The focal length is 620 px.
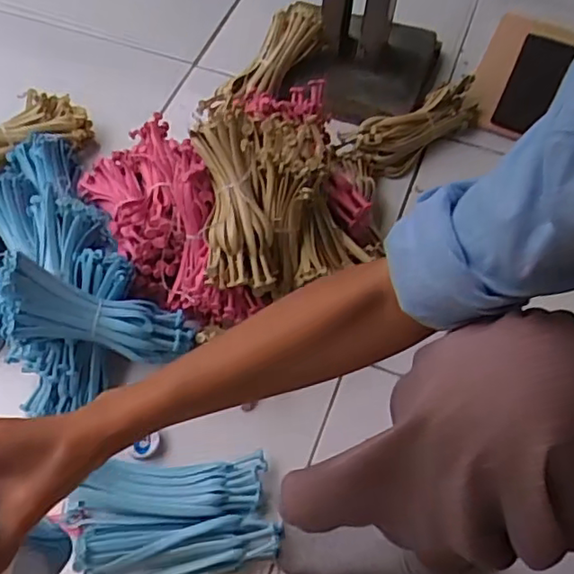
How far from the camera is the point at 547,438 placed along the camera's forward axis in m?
0.30

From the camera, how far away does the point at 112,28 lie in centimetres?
134.2

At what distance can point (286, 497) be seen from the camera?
0.48 m

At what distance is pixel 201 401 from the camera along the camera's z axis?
40.6 centimetres

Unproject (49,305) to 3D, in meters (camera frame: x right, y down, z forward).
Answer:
(-0.247, 0.019, 0.642)

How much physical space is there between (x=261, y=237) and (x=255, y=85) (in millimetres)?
306

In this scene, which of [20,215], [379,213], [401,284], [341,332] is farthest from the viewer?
[379,213]

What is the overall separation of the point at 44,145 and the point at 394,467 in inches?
25.48

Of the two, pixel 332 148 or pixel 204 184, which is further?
pixel 332 148

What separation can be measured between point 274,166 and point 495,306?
37.2cm

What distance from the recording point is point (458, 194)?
36.4cm

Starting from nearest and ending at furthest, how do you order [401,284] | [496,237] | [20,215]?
[496,237]
[401,284]
[20,215]

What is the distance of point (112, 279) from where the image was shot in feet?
2.29

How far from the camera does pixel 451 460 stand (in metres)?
0.33

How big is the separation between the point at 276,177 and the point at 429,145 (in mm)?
309

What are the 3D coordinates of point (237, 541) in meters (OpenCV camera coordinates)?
(-0.050, 0.257, 0.629)

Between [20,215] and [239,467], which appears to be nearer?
[239,467]

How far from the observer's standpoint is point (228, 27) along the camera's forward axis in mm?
1117

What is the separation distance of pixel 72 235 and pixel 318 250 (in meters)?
0.29

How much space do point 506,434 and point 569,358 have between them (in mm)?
53

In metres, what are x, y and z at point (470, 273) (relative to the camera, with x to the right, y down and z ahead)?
(0.098, -0.007, 0.329)

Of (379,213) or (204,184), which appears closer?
(204,184)

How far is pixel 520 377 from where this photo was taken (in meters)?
0.31
